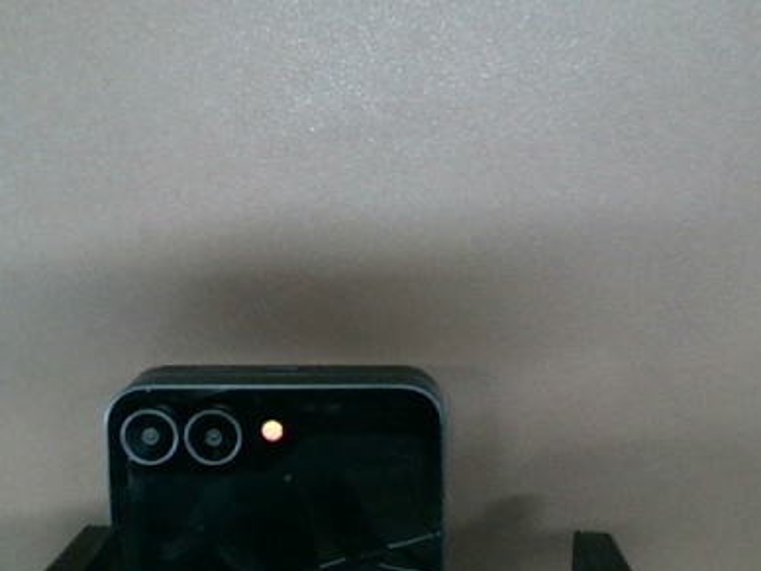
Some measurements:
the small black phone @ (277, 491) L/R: left
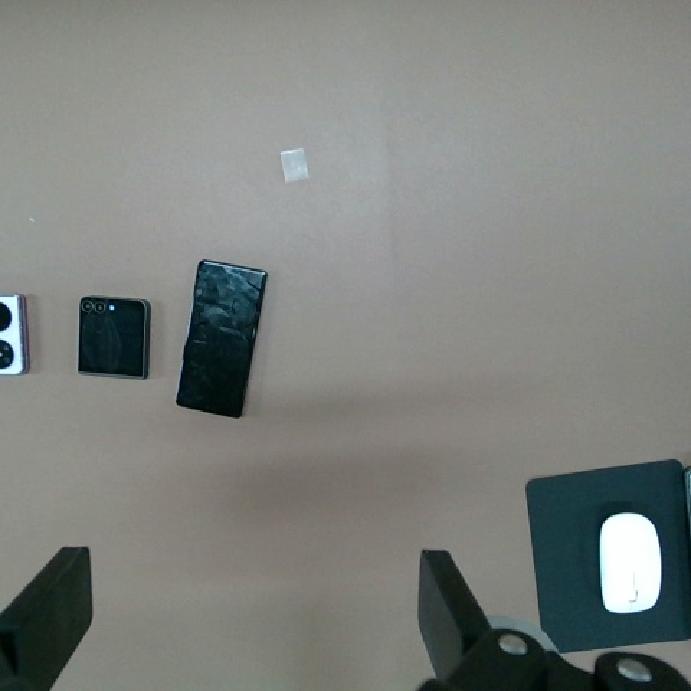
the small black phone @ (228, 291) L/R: left
